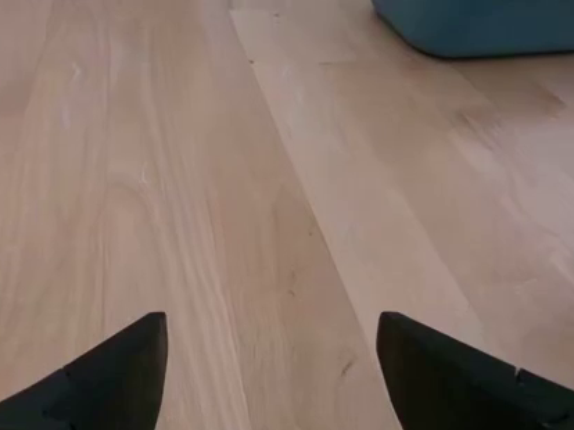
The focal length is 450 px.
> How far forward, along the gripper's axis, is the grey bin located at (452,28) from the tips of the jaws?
230 millimetres
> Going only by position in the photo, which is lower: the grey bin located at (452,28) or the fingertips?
the fingertips
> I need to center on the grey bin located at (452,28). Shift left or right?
right
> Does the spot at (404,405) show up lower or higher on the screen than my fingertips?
lower
